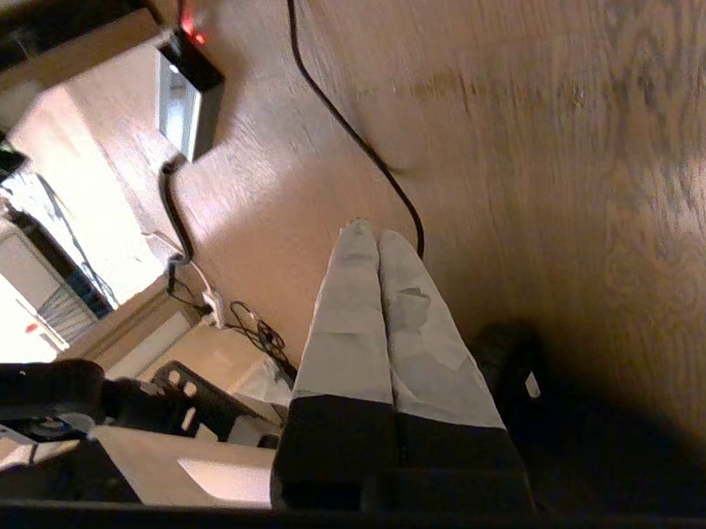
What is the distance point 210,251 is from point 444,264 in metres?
0.786

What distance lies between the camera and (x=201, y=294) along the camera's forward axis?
147.3cm

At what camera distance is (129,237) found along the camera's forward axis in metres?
1.708

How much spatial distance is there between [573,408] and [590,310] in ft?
0.494

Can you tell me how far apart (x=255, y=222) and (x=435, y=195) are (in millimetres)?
501

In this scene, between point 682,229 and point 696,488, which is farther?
point 696,488

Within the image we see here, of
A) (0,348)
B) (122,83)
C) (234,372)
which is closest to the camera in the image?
(122,83)

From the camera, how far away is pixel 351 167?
0.691 meters

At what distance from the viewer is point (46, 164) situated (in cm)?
185.7

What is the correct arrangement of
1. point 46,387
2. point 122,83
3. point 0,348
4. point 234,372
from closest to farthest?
point 46,387
point 122,83
point 234,372
point 0,348

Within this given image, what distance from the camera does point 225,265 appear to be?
126.9 centimetres

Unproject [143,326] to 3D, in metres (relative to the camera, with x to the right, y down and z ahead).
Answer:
(-0.667, 0.198, 1.479)

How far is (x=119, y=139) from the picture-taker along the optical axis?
3.935ft

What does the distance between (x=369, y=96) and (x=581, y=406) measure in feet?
1.603

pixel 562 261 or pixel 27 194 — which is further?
pixel 27 194

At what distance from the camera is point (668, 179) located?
426mm

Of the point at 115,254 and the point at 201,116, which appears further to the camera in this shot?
the point at 115,254

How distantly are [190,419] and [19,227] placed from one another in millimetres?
2797

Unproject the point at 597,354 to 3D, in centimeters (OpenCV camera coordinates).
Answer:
(31.2, 11.5, 62.0)

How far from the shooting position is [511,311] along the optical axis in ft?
2.208

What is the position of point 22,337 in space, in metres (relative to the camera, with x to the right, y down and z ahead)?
(-1.978, 0.438, 2.728)

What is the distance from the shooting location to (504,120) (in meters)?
0.487

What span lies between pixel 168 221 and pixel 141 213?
180mm
